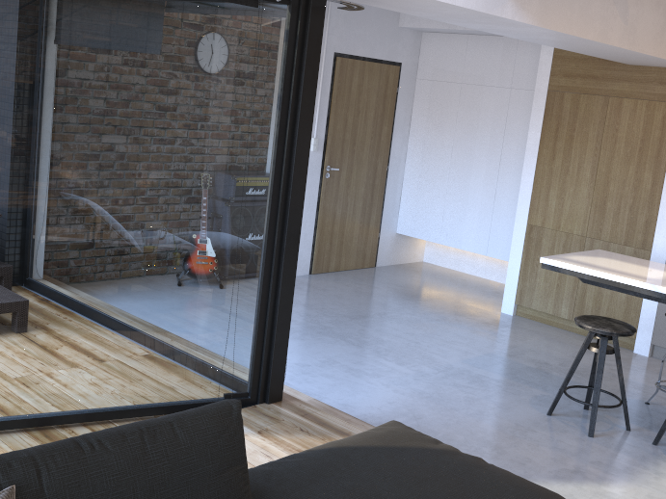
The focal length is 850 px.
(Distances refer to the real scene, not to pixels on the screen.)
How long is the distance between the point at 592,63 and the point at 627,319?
210cm

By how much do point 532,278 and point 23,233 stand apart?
492cm

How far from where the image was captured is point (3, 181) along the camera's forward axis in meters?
3.51

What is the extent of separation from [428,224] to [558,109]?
6.93ft

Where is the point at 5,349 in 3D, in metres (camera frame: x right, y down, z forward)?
(-1.41, 0.43, 3.67)

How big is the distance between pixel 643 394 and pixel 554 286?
5.31 feet

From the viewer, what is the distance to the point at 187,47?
12.4 ft

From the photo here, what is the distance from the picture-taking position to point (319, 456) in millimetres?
2945

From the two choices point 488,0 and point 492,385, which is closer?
point 488,0

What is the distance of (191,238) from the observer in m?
3.99

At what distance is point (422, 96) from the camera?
880cm

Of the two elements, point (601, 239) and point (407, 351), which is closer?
point (407, 351)

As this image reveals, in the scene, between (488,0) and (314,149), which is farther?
(314,149)

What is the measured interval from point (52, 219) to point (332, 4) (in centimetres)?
474

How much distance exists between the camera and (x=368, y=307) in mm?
7297

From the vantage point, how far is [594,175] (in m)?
7.01

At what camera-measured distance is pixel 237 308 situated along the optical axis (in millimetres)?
4191

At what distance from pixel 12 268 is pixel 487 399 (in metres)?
3.06

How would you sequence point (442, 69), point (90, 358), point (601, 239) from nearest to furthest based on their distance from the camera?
point (90, 358)
point (601, 239)
point (442, 69)

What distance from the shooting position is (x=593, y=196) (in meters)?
7.02

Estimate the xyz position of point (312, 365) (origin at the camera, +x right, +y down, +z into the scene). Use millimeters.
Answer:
(-133, 763, 5642)

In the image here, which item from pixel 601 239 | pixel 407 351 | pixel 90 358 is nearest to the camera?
pixel 90 358

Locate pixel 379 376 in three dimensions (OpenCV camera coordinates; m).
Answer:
(0.30, 0.82, 5.59)
